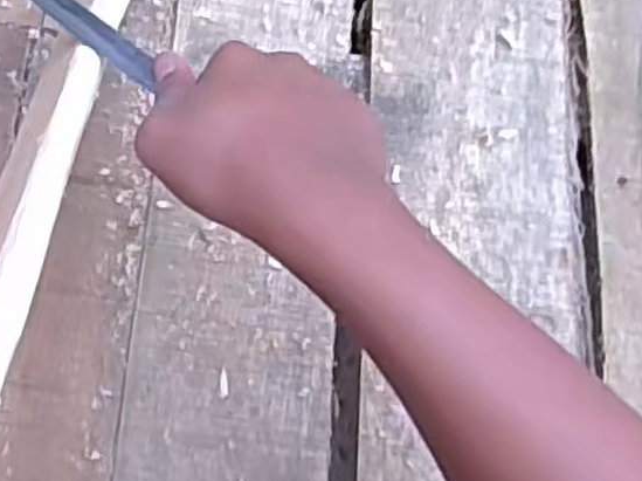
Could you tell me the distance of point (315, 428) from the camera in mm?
514

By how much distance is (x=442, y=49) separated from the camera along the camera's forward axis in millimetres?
593

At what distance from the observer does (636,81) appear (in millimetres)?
614

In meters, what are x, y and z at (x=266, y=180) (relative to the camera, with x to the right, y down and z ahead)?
(-0.023, -0.024, 0.360)

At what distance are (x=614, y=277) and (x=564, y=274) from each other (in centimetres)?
3.0

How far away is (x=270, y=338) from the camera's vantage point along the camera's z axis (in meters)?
0.518

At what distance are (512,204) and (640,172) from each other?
8.6 centimetres

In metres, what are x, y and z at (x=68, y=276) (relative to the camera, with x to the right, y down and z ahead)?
(-0.145, 0.021, 0.498)

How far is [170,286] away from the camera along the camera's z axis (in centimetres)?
50.6

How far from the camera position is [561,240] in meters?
0.574

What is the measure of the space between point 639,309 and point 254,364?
232mm

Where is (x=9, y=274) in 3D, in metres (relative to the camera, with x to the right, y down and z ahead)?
(-0.127, 0.015, 0.353)

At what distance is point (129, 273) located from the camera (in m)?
0.504

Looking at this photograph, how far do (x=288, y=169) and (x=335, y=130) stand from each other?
3.2 cm

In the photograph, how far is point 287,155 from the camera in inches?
14.43

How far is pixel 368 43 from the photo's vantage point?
586mm
